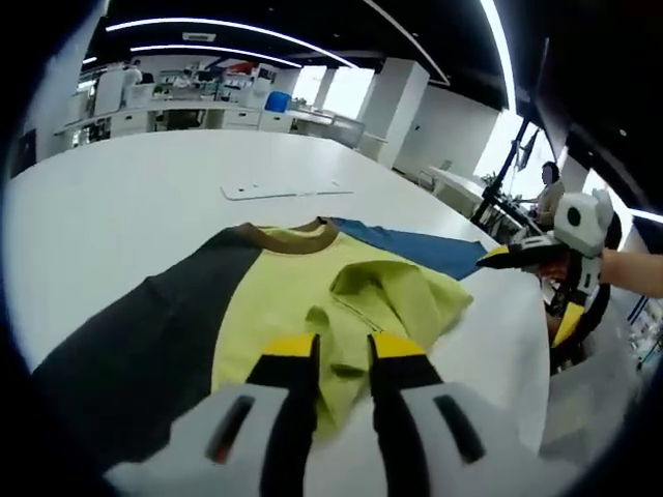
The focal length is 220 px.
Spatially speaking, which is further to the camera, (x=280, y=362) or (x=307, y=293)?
(x=307, y=293)

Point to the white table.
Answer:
[124,207]

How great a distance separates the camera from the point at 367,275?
192 millimetres

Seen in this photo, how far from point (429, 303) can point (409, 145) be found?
18.164 ft

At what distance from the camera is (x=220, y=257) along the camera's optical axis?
0.202m

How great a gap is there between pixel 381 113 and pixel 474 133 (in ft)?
7.185

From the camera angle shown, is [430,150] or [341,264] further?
[430,150]

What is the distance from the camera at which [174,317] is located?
13.1 cm

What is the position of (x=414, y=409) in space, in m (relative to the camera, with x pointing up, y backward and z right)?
(-0.050, -0.049, 0.022)

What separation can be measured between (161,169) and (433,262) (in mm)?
554

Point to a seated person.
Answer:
(547,195)

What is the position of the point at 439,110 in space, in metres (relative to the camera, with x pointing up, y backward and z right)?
(3.196, -4.169, 2.367)

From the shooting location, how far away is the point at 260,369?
0.276 feet

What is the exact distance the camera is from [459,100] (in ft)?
12.417

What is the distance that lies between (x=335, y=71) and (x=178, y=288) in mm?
7175

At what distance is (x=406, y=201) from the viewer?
1.940 ft

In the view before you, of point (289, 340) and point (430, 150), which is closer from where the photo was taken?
point (289, 340)

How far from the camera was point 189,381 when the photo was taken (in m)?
0.098

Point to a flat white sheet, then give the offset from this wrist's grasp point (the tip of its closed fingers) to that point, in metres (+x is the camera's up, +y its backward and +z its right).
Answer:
(285, 191), offset (0.147, -0.265, -0.101)

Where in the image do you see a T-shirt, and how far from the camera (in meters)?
(280, 300), 0.189 meters

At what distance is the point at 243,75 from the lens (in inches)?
177.51

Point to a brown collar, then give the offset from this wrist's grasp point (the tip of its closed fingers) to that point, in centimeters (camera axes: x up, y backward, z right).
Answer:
(298, 244), offset (4.8, -13.4, -4.8)
